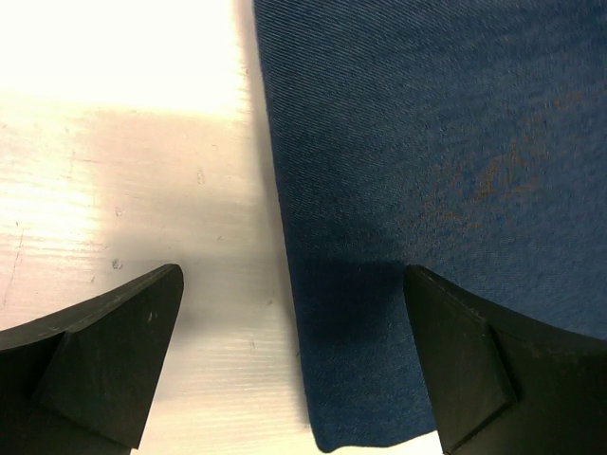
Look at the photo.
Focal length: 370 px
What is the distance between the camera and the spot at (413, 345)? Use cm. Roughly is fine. Around 17 cm.
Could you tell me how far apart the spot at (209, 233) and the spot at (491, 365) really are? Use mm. Around 104 mm.
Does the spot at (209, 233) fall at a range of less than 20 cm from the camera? Yep.
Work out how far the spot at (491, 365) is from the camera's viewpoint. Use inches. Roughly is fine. Around 3 in.
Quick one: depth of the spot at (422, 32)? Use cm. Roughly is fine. Around 14 cm.
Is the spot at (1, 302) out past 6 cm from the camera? Yep.
